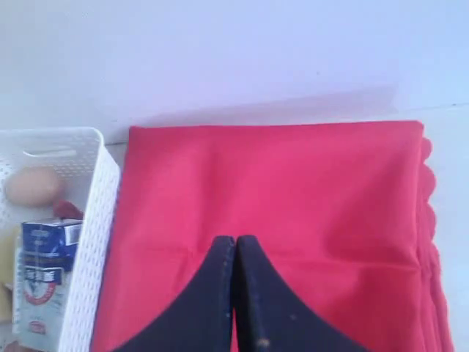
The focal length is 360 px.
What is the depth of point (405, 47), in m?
0.287
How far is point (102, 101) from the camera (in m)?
0.335
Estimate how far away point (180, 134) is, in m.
0.353
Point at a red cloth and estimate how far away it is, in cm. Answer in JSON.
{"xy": [293, 184], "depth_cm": 32.4}
